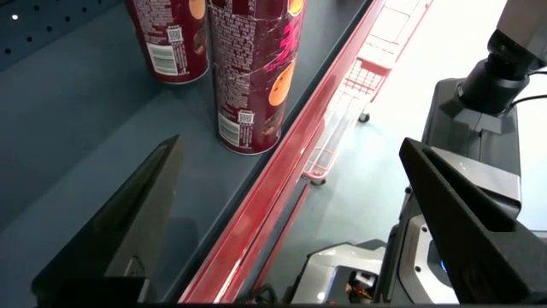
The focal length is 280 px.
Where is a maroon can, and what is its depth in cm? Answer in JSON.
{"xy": [255, 25], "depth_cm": 16.7}
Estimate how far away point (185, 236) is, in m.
0.224
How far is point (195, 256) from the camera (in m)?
0.217
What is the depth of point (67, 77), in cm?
29.8
